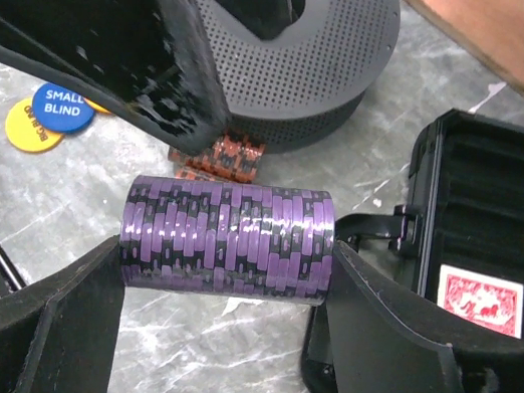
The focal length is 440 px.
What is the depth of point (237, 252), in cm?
13.6
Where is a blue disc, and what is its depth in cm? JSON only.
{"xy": [62, 112], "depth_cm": 35.0}
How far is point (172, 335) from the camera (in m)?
0.318
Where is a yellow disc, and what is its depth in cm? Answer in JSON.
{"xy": [30, 137], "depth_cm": 34.6}
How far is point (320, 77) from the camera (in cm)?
30.8
